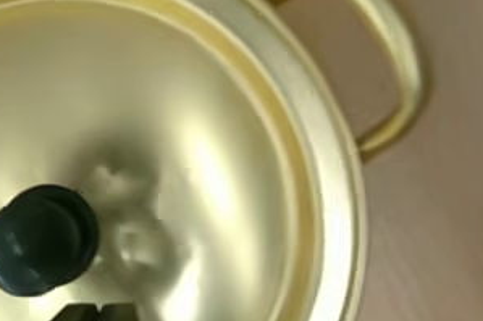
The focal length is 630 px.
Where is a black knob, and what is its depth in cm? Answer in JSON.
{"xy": [41, 241], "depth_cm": 14.6}
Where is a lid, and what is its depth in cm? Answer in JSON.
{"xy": [175, 104], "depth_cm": 17.5}
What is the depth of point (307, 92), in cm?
17.2
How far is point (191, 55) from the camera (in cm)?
17.5
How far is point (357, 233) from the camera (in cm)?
16.9
